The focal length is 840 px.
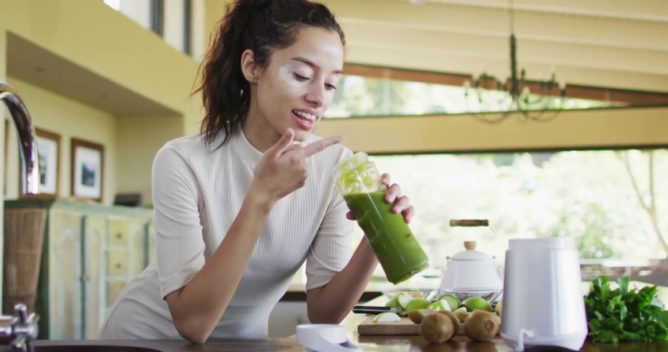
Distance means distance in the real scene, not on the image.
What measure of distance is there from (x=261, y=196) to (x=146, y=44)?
17.1 feet

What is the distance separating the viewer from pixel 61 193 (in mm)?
6276

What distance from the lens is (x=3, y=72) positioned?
447cm

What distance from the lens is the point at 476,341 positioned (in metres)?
1.48

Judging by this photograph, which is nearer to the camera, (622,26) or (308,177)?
(308,177)

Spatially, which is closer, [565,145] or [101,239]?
[101,239]

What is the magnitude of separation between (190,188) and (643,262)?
8923 mm

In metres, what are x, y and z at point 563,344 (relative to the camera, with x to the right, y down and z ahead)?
(0.33, 0.24, 1.21)

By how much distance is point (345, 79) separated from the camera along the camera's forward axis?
10.4m

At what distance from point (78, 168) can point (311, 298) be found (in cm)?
520

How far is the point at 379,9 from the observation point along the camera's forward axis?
314 inches

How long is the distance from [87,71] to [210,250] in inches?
162

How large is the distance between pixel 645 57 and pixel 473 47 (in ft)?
5.54

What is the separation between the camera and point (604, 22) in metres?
7.41

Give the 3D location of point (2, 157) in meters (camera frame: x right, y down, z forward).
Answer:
(-1.78, -0.10, 4.47)

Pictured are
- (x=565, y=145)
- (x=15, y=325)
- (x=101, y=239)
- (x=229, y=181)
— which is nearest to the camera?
(x=15, y=325)

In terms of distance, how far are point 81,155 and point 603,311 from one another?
19.0 feet

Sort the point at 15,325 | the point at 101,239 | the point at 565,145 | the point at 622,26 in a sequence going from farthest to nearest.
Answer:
1. the point at 565,145
2. the point at 622,26
3. the point at 101,239
4. the point at 15,325

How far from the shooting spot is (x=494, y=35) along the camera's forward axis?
333 inches

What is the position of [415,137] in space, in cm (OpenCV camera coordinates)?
(94, -45, 978)

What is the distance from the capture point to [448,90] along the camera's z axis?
10.0 meters

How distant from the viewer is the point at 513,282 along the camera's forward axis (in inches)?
49.4

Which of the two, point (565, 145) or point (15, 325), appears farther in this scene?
point (565, 145)
